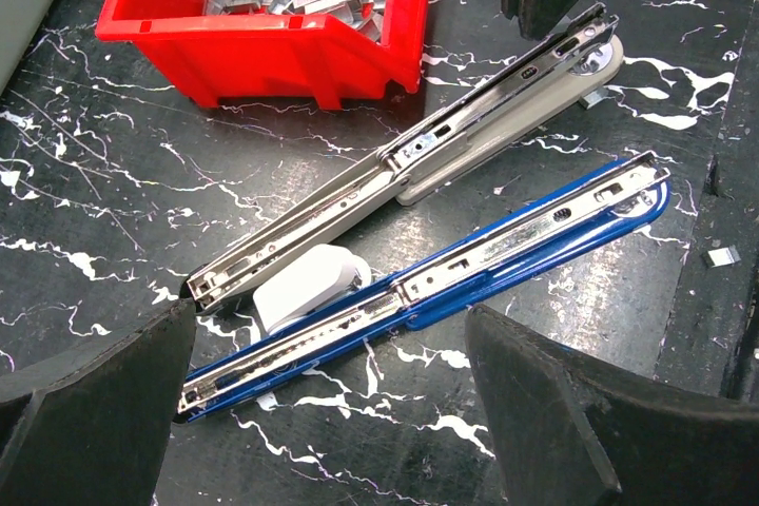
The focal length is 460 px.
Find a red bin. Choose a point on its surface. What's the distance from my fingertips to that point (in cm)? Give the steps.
Where the fingertips would meet: at (328, 311), depth ≈ 14.9 cm
Red bin: at (258, 55), depth ≈ 25.7 cm
Forward = object depth - fingertip depth = 25.7 - 14.9 = 10.8 cm
Right of the fingertips ≈ -4.1 cm
Down from the fingertips ≈ -13.2 cm
Straight-line distance = √(forward² + right² + down²) = √(10.8² + (-4.1)² + (-13.2)²) = 17.5 cm
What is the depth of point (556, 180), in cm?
25.2
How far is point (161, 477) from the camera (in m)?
0.265
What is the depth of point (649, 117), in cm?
24.8
